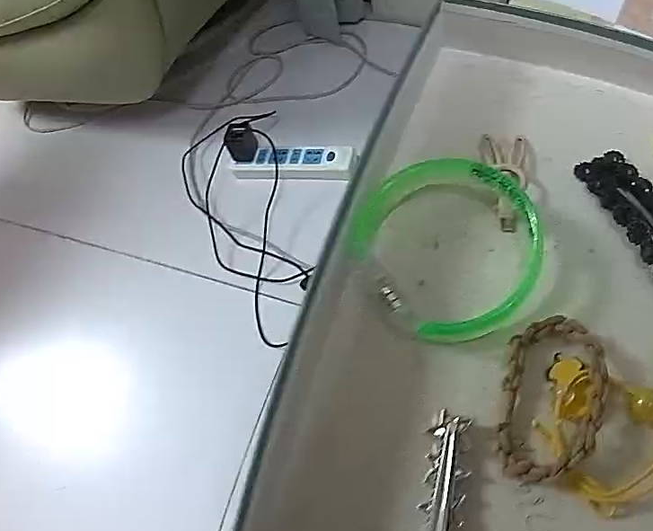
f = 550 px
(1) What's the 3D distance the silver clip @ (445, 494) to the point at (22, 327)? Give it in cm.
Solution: About 105.4 cm apart.
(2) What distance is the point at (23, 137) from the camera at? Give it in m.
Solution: Depth: 1.265 m.
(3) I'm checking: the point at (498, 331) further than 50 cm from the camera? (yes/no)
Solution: No
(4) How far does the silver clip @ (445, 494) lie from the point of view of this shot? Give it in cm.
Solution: 17.9 cm from the camera.
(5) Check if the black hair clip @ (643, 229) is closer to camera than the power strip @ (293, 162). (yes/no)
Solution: Yes
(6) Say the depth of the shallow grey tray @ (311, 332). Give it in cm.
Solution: I'd say 20.5 cm.
